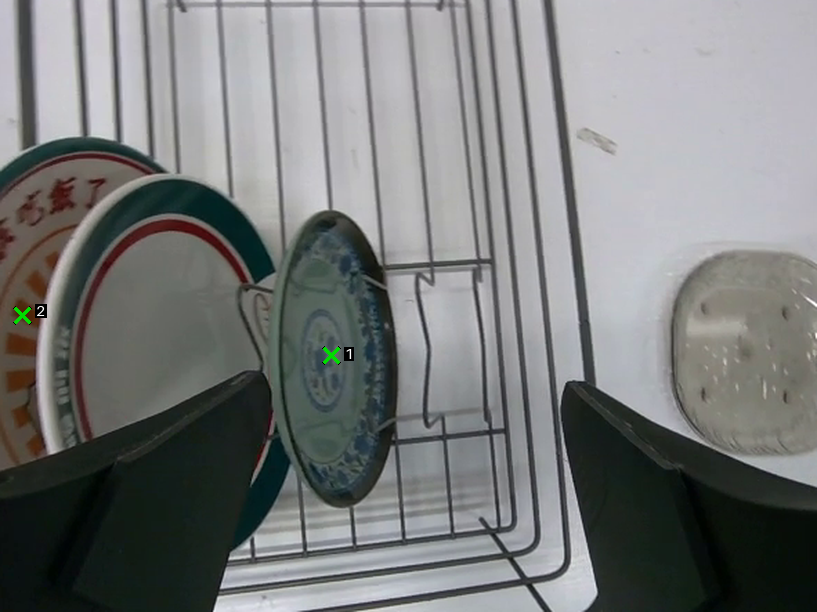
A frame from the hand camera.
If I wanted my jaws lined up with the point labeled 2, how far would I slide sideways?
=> 14.3 centimeters left
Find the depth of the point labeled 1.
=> 29.1 centimeters
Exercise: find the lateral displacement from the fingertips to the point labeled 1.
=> 5.0 centimeters left
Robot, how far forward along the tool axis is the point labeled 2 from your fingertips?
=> 4.3 centimeters
